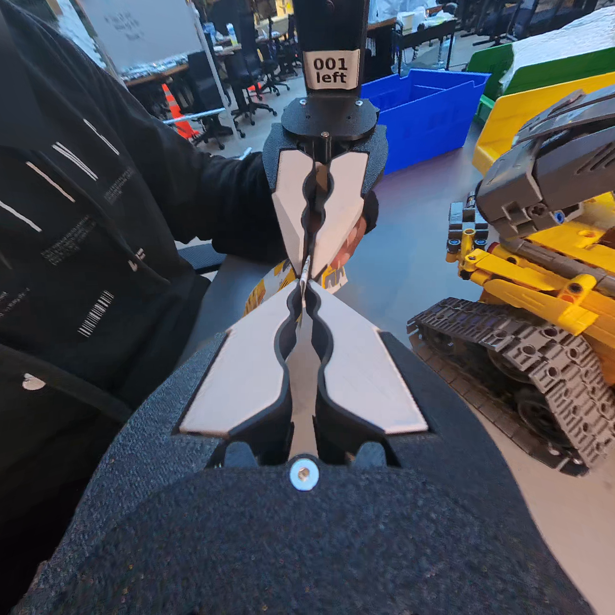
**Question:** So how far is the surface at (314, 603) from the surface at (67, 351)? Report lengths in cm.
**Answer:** 24.6 centimetres

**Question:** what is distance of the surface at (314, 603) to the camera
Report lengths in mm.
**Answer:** 37 millimetres

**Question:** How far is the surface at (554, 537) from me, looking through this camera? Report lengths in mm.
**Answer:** 145 millimetres

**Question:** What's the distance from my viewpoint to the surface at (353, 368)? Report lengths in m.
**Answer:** 0.081 metres

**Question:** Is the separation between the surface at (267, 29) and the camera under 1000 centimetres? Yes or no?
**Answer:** Yes

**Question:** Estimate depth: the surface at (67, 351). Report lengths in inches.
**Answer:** 7.8 inches

